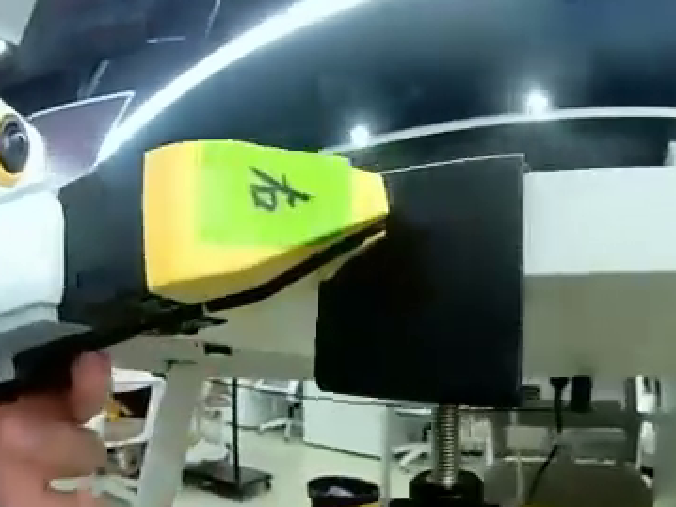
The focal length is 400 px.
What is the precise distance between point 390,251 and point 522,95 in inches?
132.67

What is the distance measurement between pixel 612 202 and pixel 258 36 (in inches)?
104.77

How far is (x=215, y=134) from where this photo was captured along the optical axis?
150.72 inches

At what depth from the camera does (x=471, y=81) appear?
285.5 cm

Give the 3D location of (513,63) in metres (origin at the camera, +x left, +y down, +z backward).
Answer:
(-1.198, -1.507, -2.574)

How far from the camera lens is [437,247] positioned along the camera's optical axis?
83 mm

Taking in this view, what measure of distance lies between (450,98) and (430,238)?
3.367m

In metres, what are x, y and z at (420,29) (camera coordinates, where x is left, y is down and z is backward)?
(-0.459, -1.611, -2.470)

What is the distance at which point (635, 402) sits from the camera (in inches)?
28.34

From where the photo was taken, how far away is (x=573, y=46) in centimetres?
225.3

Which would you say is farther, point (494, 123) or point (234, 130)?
point (234, 130)

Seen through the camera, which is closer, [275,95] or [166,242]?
[166,242]

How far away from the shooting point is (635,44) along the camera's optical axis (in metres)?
2.003

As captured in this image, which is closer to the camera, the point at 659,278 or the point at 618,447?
the point at 659,278

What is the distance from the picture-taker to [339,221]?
7.6cm

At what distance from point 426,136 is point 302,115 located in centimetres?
114.6

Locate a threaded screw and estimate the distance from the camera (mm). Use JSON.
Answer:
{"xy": [445, 440], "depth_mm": 89}

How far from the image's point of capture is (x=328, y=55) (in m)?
2.830
